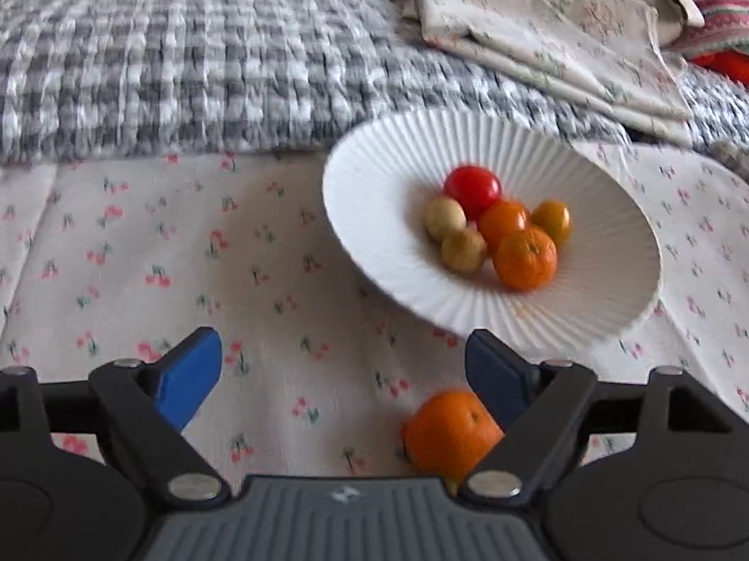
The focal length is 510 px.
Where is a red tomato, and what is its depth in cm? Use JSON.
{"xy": [472, 187], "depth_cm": 32.0}
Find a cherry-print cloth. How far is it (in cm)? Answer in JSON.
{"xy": [9, 278], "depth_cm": 25.5}
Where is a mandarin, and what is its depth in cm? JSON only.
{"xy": [526, 261], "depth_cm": 27.2}
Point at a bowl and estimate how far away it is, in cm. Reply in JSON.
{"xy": [385, 175], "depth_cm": 33.3}
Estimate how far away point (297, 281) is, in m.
0.283
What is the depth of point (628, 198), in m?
0.320
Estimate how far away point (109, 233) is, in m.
0.294
